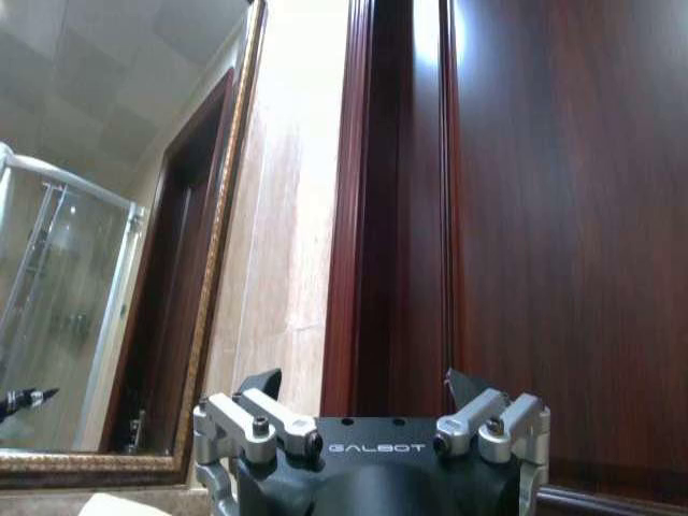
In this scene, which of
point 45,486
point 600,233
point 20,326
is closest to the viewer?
point 600,233

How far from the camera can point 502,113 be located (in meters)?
0.661

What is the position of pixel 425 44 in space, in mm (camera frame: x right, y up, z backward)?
(192, 403, -856)

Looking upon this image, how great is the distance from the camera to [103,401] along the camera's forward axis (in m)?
1.730

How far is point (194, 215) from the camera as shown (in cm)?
175.4

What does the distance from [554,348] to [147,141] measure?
244.3cm

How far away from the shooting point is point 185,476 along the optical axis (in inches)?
31.69

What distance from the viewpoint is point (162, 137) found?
215.2cm

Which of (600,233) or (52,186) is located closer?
(600,233)

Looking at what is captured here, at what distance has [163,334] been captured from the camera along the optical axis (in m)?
1.650

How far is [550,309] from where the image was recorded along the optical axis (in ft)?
1.709

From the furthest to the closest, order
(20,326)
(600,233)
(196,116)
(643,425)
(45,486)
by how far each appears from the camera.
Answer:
(20,326) > (196,116) > (45,486) > (600,233) > (643,425)

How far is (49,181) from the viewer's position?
6.823 ft

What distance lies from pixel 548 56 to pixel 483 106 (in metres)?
0.124

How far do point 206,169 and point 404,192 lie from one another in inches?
51.06

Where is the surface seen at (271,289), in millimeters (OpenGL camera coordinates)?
(-196, -53, -898)

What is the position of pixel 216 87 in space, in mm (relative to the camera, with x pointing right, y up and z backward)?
(-601, 601, -1594)

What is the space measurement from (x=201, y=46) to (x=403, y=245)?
1490mm

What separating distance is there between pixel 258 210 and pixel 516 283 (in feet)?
2.456

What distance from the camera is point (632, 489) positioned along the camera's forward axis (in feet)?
1.348

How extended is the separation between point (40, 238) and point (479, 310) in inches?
99.27

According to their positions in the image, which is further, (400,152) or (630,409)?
(400,152)

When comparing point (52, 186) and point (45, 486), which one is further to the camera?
point (52, 186)
